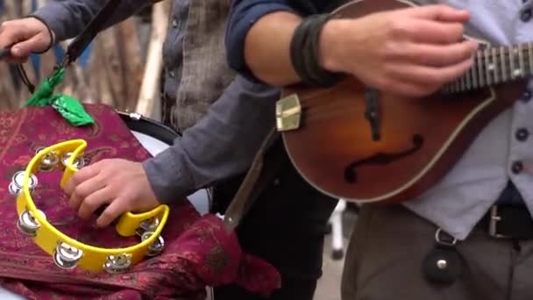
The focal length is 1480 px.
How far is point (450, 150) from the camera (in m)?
1.675
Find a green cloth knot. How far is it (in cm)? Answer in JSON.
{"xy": [60, 101], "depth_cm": 216.7}
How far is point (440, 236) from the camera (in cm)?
171.1
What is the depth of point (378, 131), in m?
1.705
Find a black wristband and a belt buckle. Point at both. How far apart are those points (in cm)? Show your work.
Black wristband: pixel (311, 53), depth ~ 164.6 cm
Belt buckle: pixel (494, 224), depth ~ 168.7 cm
Gap in the image plane ~ 28.4 cm
Depth gap = 168.7 - 164.6 = 4.1 cm
Straight-line distance = sqrt(gap in the image plane**2 + depth gap**2) = sqrt(28.4**2 + 4.1**2) = 28.7 cm
